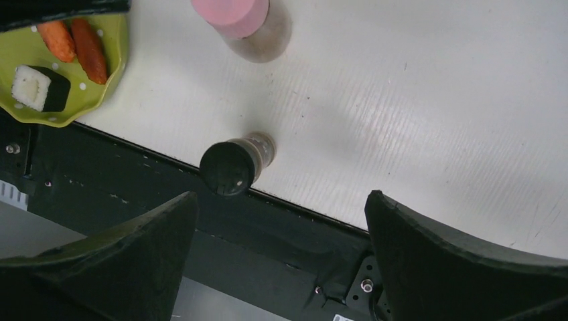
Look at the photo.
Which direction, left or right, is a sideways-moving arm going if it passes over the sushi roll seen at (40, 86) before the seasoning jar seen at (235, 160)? Right
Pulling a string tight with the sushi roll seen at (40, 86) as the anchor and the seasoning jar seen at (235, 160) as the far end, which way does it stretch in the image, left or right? Right
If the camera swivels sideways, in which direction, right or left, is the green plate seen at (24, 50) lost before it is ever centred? Right
